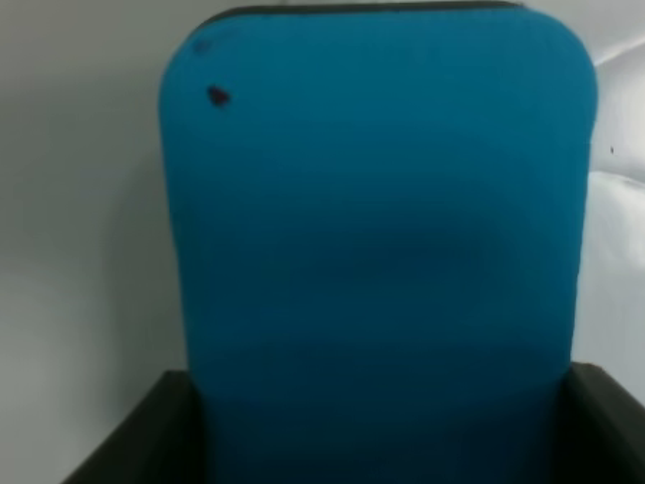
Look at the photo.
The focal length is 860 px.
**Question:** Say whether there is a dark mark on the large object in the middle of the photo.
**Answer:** Yes, there is a small dark mark near its upper left corner.

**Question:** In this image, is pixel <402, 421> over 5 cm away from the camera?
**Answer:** Yes.

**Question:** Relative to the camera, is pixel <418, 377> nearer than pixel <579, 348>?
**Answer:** Yes.

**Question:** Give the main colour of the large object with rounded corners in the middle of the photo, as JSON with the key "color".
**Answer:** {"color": "blue"}

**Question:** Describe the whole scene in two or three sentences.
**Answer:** A large blue object with rounded upper corners fills the middle of the view, with a small dark mark near its upper left corner. Dark gripper fingers show at the lower left and lower right, on either side of it. The background is pale grey and white, with some creases or folds on the right.

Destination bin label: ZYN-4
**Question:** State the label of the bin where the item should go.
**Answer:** The item should go in the bin labelled ZYN-4.

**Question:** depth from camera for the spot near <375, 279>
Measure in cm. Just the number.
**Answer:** 11.4

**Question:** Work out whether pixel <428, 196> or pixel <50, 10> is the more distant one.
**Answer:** pixel <50, 10>

